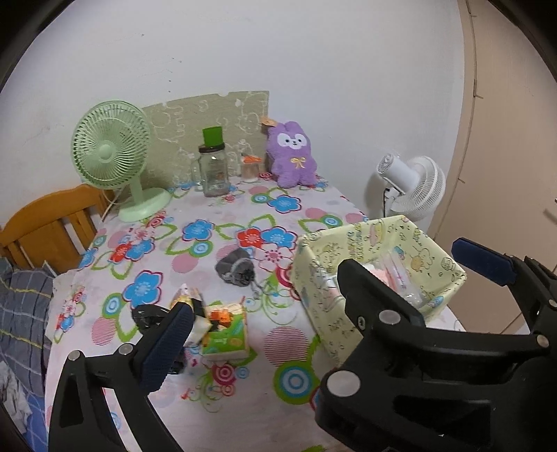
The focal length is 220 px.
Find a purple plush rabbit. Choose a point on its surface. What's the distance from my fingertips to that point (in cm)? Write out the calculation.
Where the fingertips would meet: pixel (280, 298), depth ≈ 13.1 cm
Purple plush rabbit: pixel (292, 153), depth ≈ 57.3 cm
Ahead = object depth − fingertip depth = 57.3 − 13.1 = 44.2 cm
Right of the fingertips ≈ 3.5 cm
Down from the fingertips ≈ -29.0 cm
Total distance = √(ahead² + right² + down²) = √(44.2² + 3.5² + (-29.0)²) = 53.0 cm
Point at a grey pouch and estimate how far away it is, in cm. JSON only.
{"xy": [235, 267], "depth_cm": 30.4}
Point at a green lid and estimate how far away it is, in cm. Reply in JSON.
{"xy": [213, 137], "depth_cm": 47.1}
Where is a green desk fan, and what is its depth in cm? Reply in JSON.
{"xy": [111, 150], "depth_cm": 31.4}
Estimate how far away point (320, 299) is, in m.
0.22
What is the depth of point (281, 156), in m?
0.58
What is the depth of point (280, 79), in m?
0.52
